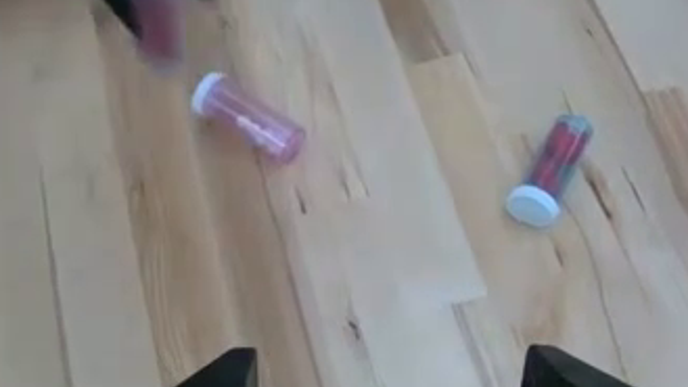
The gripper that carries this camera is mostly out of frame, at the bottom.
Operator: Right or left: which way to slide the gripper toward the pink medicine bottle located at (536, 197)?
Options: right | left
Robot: right
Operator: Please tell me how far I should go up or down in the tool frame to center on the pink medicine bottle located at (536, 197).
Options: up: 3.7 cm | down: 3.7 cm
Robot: down: 3.7 cm
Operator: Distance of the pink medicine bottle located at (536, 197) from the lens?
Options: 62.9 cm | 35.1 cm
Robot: 35.1 cm
